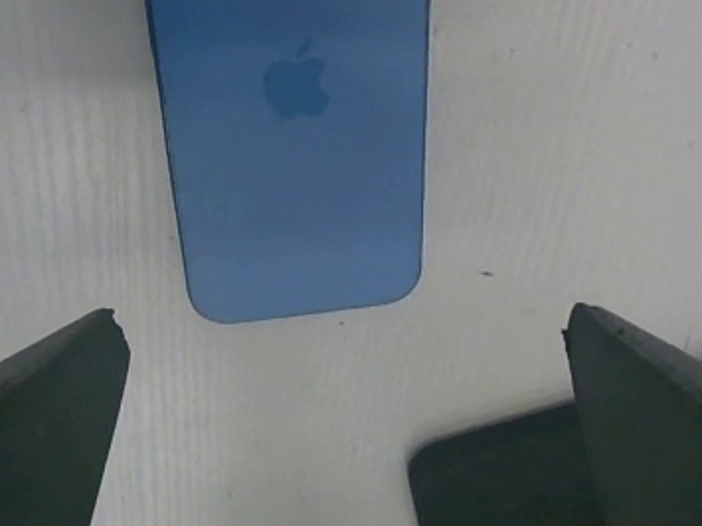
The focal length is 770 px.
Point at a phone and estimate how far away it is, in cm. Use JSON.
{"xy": [291, 86], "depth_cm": 20.3}
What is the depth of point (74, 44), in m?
0.193
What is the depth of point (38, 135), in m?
0.202
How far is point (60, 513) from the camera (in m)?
0.117
